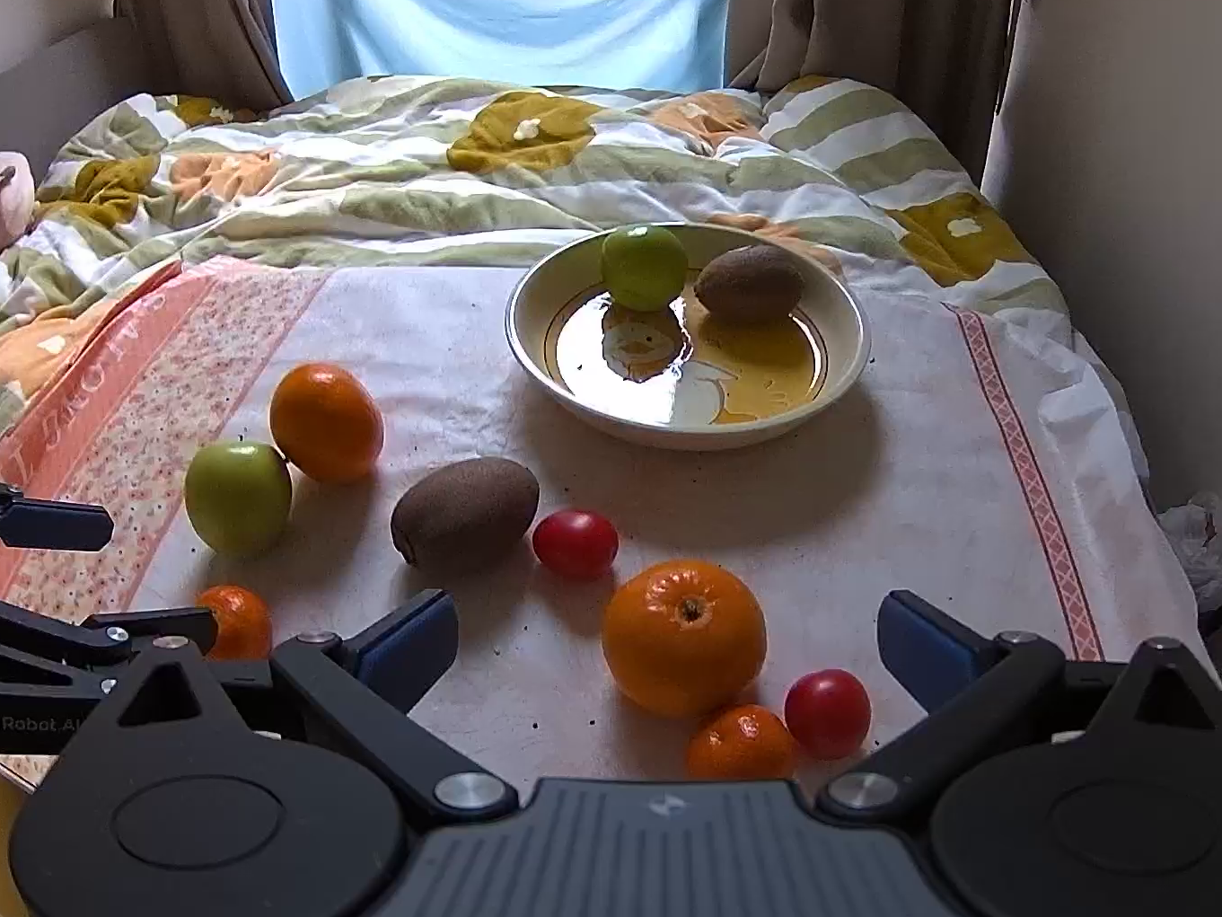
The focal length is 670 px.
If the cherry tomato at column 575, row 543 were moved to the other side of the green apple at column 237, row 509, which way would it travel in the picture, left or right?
left
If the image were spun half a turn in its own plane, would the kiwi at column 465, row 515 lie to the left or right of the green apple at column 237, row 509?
left
